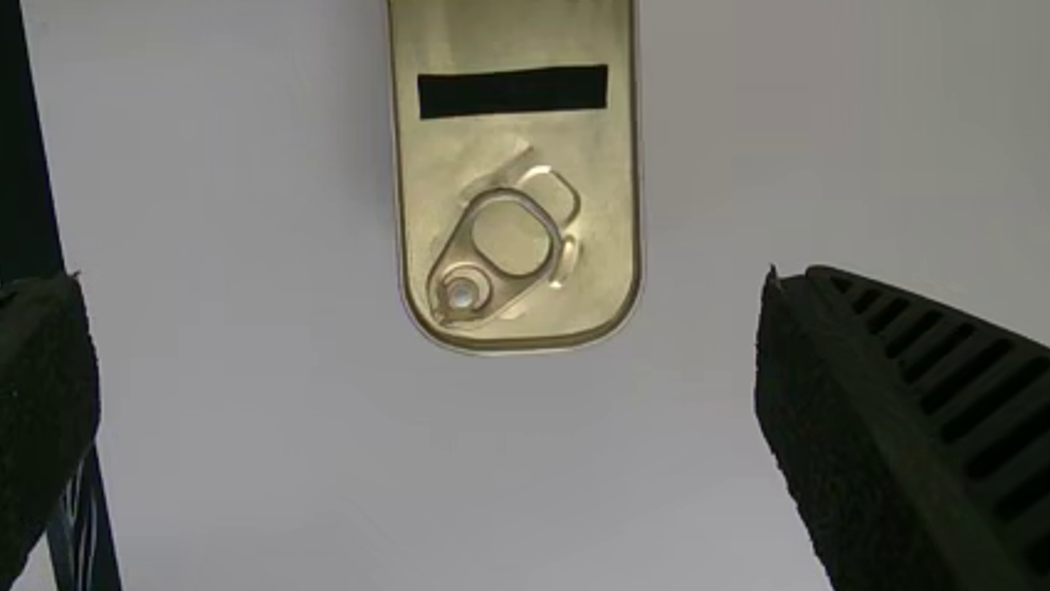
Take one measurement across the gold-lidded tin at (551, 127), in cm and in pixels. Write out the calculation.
True span: about 5.5 cm
Opposite edges: (397, 131), (636, 125)
Span in the image = sqrt((636 - 397)^2 + (131 - 125)^2) = 239 px
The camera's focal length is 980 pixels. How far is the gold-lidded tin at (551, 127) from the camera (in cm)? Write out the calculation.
Depth = focal length * true span / span in the image = 980 * 5.5 / 239 = 22.6 cm
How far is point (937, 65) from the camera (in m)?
0.272
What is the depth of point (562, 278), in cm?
22.5
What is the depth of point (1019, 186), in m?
0.278
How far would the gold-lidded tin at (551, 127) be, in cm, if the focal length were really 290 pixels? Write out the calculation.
Depth = focal length * true span / span in the image = 290 * 5.5 / 239 = 6.7 cm
